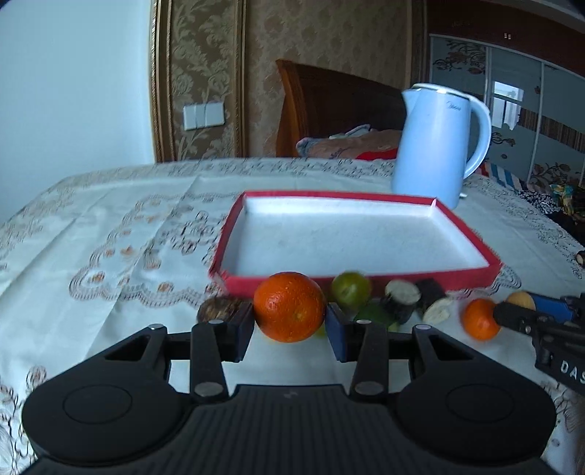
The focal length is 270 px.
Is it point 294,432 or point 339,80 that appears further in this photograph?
point 339,80

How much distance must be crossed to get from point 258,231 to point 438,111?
378mm

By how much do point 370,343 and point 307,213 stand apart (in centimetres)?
33.0

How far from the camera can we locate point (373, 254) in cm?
32.2

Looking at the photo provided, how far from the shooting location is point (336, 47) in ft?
4.49

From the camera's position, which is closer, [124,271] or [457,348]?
[457,348]

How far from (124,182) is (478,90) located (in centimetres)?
378.1

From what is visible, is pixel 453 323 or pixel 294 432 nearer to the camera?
pixel 294 432

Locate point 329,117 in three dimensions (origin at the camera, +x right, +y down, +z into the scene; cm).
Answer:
(22.4, -68.9, 137.0)

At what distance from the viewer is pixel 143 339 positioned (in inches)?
3.33

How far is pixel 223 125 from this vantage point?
1015mm

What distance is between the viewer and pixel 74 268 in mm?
273

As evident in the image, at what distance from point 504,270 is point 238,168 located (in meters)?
0.57

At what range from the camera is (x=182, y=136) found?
2.972ft

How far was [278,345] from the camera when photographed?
0.21 metres

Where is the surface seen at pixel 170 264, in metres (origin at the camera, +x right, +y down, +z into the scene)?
(-0.136, 0.024, 0.293)

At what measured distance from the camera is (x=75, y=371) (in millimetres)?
53

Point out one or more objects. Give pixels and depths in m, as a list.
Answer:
- embroidered white cloth (110, 237): 0.337 m
- small orange (480, 319): 0.196 m
- pale blue kettle (437, 146): 0.422 m
- brown round fruit (219, 308): 0.212 m
- red tray (390, 243): 0.342 m
